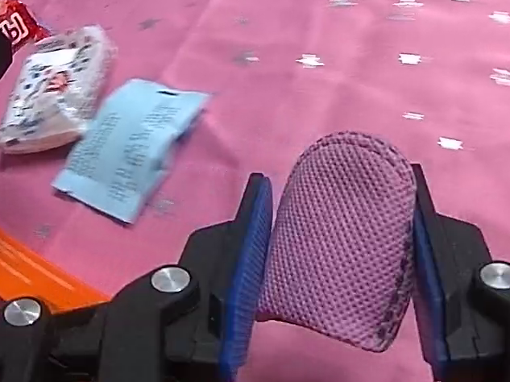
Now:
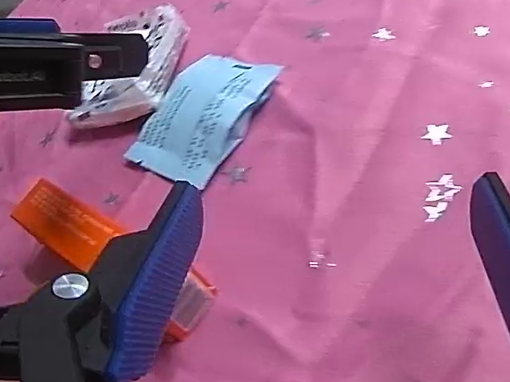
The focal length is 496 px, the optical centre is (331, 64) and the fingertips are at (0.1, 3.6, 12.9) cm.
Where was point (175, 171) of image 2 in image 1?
[102, 202]
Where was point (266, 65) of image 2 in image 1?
[192, 92]
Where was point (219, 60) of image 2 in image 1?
[145, 85]
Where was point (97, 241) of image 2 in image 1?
[30, 278]
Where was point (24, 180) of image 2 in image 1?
out of view
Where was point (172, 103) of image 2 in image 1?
[100, 131]
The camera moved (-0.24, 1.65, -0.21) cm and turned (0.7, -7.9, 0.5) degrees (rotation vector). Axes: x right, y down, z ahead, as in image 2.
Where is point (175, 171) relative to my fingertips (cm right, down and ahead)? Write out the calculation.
Same point in image 1: (102, 202)
Lens distortion: too large to triangulate
Depth ≈ 20.8 cm
Right of the camera ≈ -6.9 cm
Down from the camera ≈ 4.7 cm
Offset = (right, down, depth) - fingertips = (-6.9, 4.7, 20.8) - (0.1, 3.6, 12.9) = (-7.0, 1.1, 7.9) cm
Between the fingers? no
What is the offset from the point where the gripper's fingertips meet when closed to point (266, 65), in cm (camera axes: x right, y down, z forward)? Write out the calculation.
Same point in image 1: (192, 92)
Lens distortion: small
With the camera's turn undone = (192, 92) rotated by (-0.7, 7.9, -0.5) degrees = (264, 98)
Parallax in y = 98 - 65 = 33 px
Pixels from centre = 98 - 64 = 34 px
Depth = (focal length * move down - pixels from centre * move ahead) / parallax = (496 * 1.65 - 34 * (-0.21)) / 33 = (818.4 - (-7.14)) / 33 = 825.54 / 33 = 25.0 cm
Right of the camera = (x - centre x) * depth / focal length = (266 - 331) * 25.0 / 496 = -3.3 cm
Down from the camera = (y - centre y) * depth / focal length = (65 - 64) * 25.0 / 496 = 0.1 cm
Offset = (right, down, depth) - fingertips = (-3.3, 0.1, 25.0) - (0.1, 3.6, 12.9) = (-3.4, -3.5, 12.1) cm
Between the fingers? no
